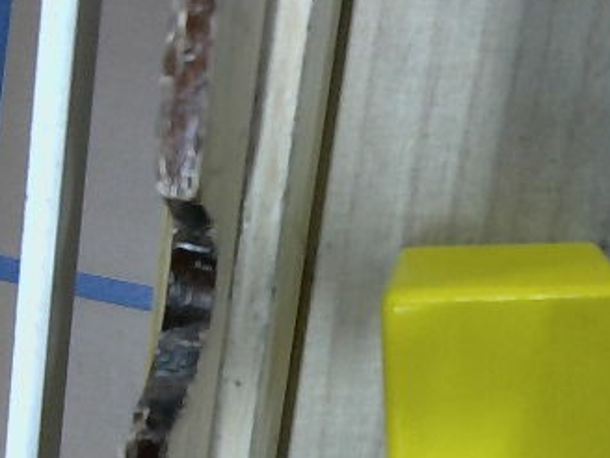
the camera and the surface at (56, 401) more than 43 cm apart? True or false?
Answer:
False.
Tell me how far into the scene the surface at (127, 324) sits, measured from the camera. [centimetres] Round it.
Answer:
Roughly 36 cm.
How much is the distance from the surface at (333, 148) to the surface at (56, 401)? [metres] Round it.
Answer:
Roughly 0.09 m.
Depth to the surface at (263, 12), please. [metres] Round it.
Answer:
Roughly 0.17 m.
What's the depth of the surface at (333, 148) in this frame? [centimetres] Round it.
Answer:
Roughly 22 cm.
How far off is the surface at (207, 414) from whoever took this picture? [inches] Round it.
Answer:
Roughly 7 in.
